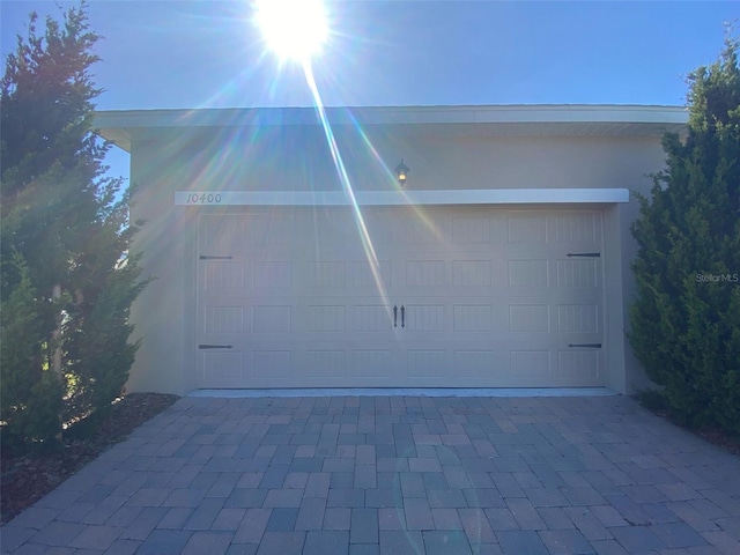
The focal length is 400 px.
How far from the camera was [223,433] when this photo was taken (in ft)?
12.5

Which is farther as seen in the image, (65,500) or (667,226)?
(667,226)

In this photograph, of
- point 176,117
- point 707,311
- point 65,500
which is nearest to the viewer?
point 65,500

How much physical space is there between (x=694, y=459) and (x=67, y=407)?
5.23m

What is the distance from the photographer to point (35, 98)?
3.43m

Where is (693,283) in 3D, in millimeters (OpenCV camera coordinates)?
(3024, 60, 3732)

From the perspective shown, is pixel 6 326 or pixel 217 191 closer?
pixel 6 326

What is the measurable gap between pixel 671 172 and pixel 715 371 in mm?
2001

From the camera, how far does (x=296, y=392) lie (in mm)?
5016

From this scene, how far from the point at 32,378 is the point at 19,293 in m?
0.71

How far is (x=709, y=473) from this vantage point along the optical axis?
10.0ft

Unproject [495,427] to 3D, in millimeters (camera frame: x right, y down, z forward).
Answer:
(1227, 1464, 3900)

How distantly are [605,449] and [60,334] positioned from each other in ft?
15.7

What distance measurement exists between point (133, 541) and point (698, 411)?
4.72 metres

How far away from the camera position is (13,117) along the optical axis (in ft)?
11.0

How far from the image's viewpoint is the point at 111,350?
3713 millimetres

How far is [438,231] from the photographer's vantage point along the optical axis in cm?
521

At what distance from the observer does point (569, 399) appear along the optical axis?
15.5ft

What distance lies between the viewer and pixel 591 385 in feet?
16.9

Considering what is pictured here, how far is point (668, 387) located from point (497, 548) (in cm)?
289

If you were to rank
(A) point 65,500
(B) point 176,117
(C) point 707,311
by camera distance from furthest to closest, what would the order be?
(B) point 176,117 > (C) point 707,311 > (A) point 65,500

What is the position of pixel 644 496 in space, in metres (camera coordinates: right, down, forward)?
(1.88, 1.50, 2.73)

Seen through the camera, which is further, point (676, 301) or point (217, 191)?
point (217, 191)
